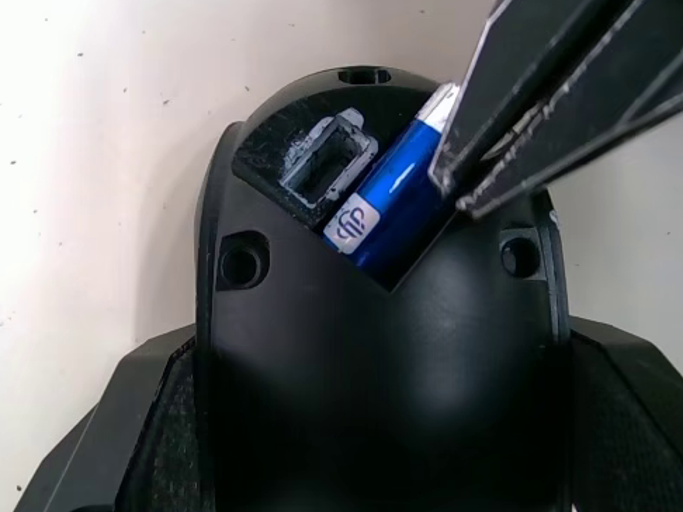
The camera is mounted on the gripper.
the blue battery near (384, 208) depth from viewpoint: 0.082m
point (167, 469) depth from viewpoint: 0.067m
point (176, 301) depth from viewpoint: 0.100m
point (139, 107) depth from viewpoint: 0.107m
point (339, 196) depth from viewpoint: 0.080m
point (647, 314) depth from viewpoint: 0.105m
